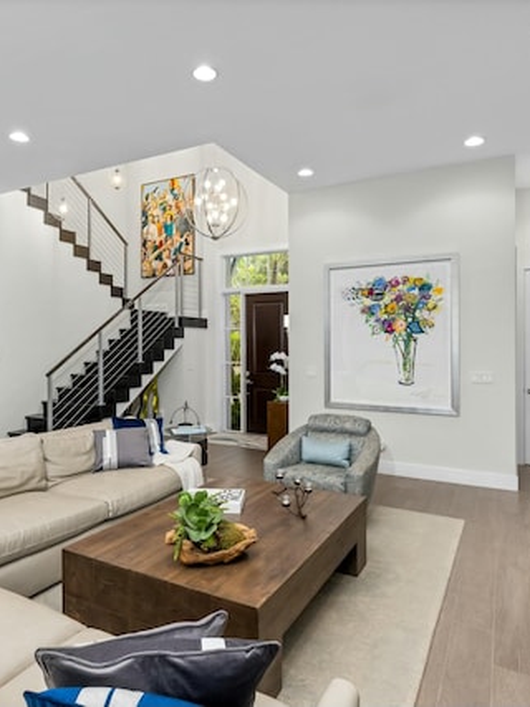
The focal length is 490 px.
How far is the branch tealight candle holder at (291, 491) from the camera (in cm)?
268.9
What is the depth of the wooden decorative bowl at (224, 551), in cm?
204.3
